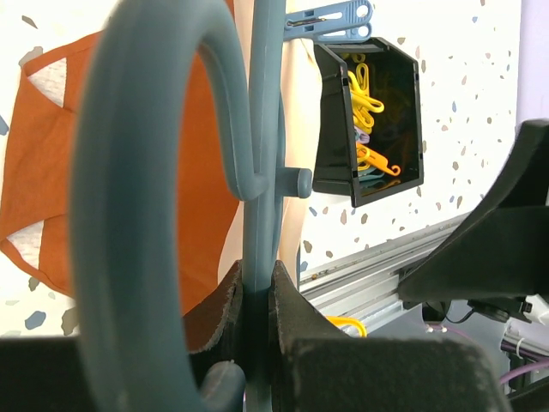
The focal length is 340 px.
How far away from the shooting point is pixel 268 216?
11.1cm

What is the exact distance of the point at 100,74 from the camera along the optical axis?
41 millimetres

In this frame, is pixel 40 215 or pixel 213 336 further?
pixel 40 215

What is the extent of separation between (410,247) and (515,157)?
0.377 metres

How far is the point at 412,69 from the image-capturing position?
1.224 ft

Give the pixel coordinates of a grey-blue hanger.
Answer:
[257,163]

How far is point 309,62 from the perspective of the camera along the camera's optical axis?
184 mm

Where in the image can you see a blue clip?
(334,15)

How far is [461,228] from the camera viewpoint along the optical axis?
19.0 cm

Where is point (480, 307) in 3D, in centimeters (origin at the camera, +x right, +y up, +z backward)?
(28.7, -14.1, -47.3)

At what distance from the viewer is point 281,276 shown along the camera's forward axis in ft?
0.388

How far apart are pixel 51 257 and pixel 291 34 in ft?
0.814

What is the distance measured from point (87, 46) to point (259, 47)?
234 millimetres

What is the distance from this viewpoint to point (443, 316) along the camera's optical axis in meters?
0.580

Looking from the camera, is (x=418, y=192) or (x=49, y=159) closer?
(x=49, y=159)

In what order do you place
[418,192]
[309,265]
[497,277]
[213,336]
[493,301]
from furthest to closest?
[418,192], [493,301], [309,265], [497,277], [213,336]

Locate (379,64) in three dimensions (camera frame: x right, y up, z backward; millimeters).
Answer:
(122, 176, -407)

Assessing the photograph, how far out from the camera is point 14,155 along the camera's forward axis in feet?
0.804
